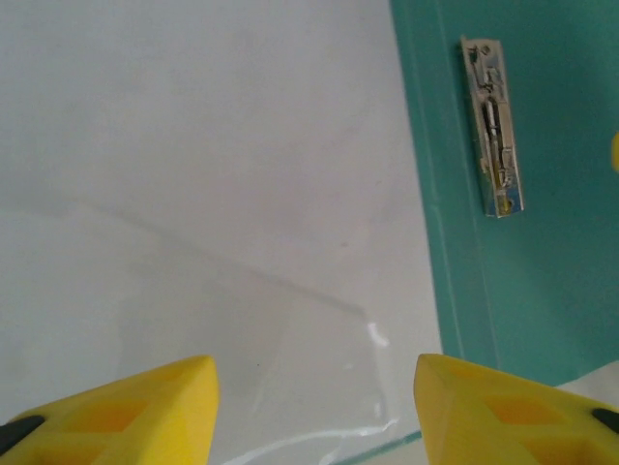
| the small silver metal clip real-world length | 3.9 inches. |
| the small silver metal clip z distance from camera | 8.3 inches. |
